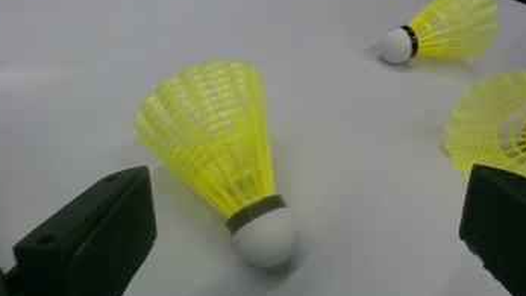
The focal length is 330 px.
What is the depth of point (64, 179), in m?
0.161
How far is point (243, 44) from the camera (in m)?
0.266
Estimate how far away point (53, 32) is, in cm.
24.4
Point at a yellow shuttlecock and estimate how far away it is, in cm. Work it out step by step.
Location: (452, 31)
Opposite edges: (424, 10), (461, 56)
Size in the image = √((461 - 424)² + (56 - 10)²) = 59 px
True size ≈ 4.8 cm
Depth = focal length · true size / size in the image = 330 · 4.8 / 59 = 26.8 cm
